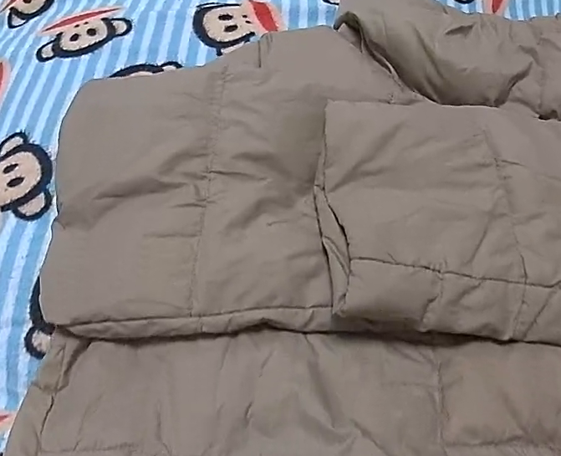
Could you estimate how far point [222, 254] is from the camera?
The depth is 243 mm.
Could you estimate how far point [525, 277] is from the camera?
The depth is 238 mm.
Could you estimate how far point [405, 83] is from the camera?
The depth is 340 mm.
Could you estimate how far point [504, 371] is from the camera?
The depth is 229 mm.
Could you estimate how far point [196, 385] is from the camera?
The depth is 222 mm.
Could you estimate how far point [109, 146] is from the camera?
The depth is 279 mm.
